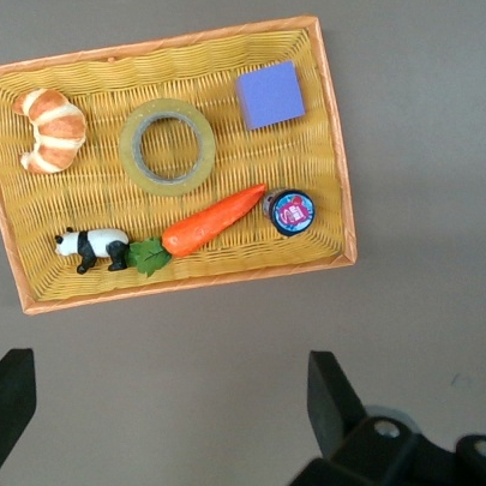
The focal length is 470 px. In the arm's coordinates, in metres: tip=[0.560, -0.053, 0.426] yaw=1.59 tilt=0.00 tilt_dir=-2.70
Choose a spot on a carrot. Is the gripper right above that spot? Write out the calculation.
Carrot: at (195, 231)
Going straight down, the gripper lands at: (193, 227)
Gap right in the picture ≈ 0.002 m
Gap up in the picture ≈ -0.003 m
Picture right, in the arm's axes = (cos(yaw), sin(yaw)) = (cos(1.59), sin(1.59)) = (-0.019, 1.000)
Picture up, in the arm's axes = (-sin(yaw), cos(yaw)) = (-1.000, -0.019)
Move = gap right × picture right + gap up × picture up = 0.002 × (-0.019, 1.000) + (-0.003) × (-1.000, -0.019) = (0.003, 0.002) m
New position = tip + move = (0.560, -0.053) + (0.003, 0.002) = (0.563, -0.051) m
Length of the move = √(0.003² + 0.002²) = 0.004 m
Lined up (within 0.02 m)? 0.004 < 0.02, so yes
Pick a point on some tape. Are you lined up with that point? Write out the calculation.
Tape: at (161, 108)
Going straight down, the gripper lands at: (193, 227)
Gap right in the picture ≈ -0.032 m
Gap up in the picture ≈ 0.139 m
Picture right, in the arm's axes = (cos(yaw), sin(yaw)) = (cos(1.59), sin(1.59)) = (-0.019, 1.000)
Picture up, in the arm's axes = (-sin(yaw), cos(yaw)) = (-1.000, -0.019)
Move = gap right × picture right + gap up × picture up = -0.032 × (-0.019, 1.000) + 0.139 × (-1.000, -0.019) = (-0.138, -0.035) m
New position = tip + move = (0.560, -0.053) + (-0.138, -0.035) = (0.422, -0.088) m
Length of the move = √((-0.138)² + (-0.035)²) = 0.142 m
Lined up (within 0.02 m)? 0.142 ≥ 0.02, so no
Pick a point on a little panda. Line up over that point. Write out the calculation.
Little panda: at (107, 243)
Going straight down, the gripper lands at: (193, 227)
Gap right in the picture ≈ -0.103 m
Gap up in the picture ≈ -0.016 m
Picture right, in the arm's axes = (cos(yaw), sin(yaw)) = (cos(1.59), sin(1.59)) = (-0.019, 1.000)
Picture up, in the arm's axes = (-sin(yaw), cos(yaw)) = (-1.000, -0.019)
Move = gap right × picture right + gap up × picture up = -0.103 × (-0.019, 1.000) + (-0.016) × (-1.000, -0.019) = (0.018, -0.103) m
New position = tip + move = (0.560, -0.053) + (0.018, -0.103) = (0.578, -0.156) m
Length of the move = √(0.018² + (-0.103)²) = 0.105 m
Lined up before moving (within 0.02 m)? 0.105 ≥ 0.02, so no
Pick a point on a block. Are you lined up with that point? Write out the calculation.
Block: at (267, 90)
Going straight down, the gripper lands at: (193, 227)
Gap right in the picture ≈ 0.085 m
Gap up in the picture ≈ 0.154 m
Picture right, in the arm's axes = (cos(yaw), sin(yaw)) = (cos(1.59), sin(1.59)) = (-0.019, 1.000)
Picture up, in the arm's axes = (-sin(yaw), cos(yaw)) = (-1.000, -0.019)
Move = gap right × picture right + gap up × picture up = 0.085 × (-0.019, 1.000) + 0.154 × (-1.000, -0.019) = (-0.156, 0.082) m
New position = tip + move = (0.560, -0.053) + (-0.156, 0.082) = (0.404, 0.029) m
Length of the move = √((-0.156)² + 0.082²) = 0.176 m
Lined up (within 0.02 m)? 0.176 ≥ 0.02, so no
